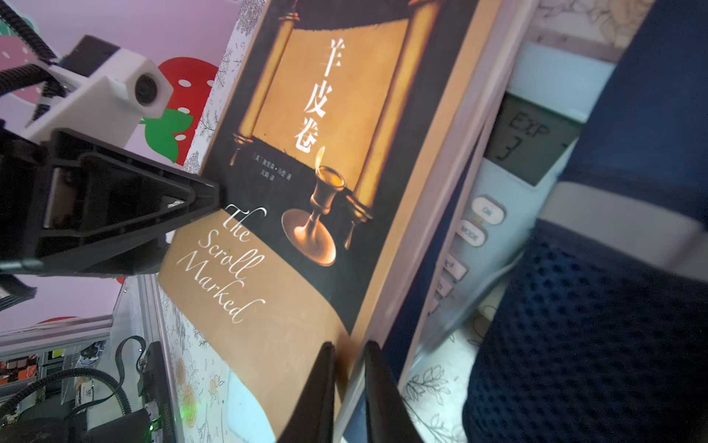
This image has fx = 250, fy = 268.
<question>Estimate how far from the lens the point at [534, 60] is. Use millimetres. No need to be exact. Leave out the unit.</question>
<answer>97</answer>
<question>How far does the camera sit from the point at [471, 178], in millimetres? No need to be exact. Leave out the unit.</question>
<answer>95</answer>
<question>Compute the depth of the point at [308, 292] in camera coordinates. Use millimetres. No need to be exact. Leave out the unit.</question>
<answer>103</answer>
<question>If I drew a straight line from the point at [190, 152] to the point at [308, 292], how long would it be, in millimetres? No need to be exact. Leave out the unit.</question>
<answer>334</answer>
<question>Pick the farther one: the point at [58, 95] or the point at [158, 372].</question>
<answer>point at [158, 372]</answer>
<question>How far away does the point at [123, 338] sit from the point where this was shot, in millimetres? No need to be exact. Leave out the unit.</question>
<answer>475</answer>
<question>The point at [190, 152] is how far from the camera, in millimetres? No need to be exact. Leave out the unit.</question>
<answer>343</answer>
